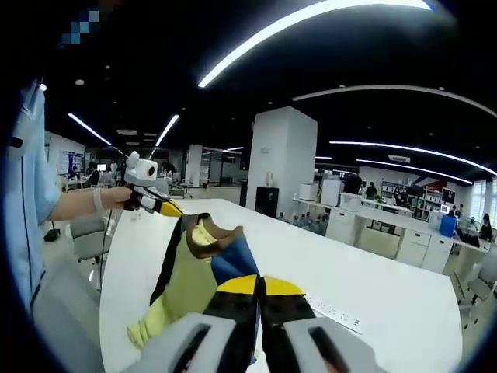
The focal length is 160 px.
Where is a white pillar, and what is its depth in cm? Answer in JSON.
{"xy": [285, 134], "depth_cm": 279.6}
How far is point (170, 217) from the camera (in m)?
1.031
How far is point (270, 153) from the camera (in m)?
3.056
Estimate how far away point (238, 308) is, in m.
0.068
